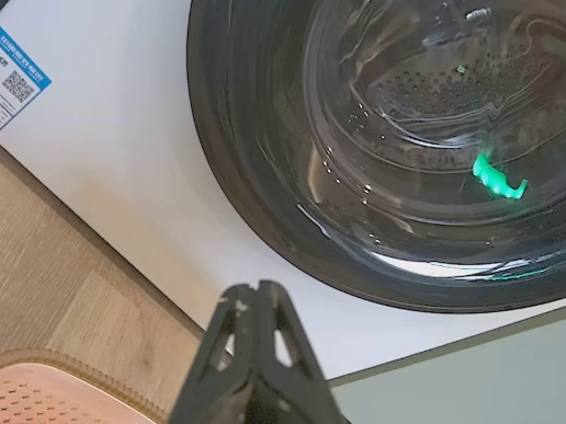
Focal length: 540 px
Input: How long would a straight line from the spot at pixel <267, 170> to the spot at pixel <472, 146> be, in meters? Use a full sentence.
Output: The spot at pixel <267, 170> and the spot at pixel <472, 146> sit about 0.201 m from each other.
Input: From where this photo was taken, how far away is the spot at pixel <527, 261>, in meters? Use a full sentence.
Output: Measured from the camera, the spot at pixel <527, 261> is 0.548 m away.
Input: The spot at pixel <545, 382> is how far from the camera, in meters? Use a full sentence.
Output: The scene depth at the spot at pixel <545, 382> is 0.730 m.
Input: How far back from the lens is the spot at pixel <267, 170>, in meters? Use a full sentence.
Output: The depth of the spot at pixel <267, 170> is 0.529 m.
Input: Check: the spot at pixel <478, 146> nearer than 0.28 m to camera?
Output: No.
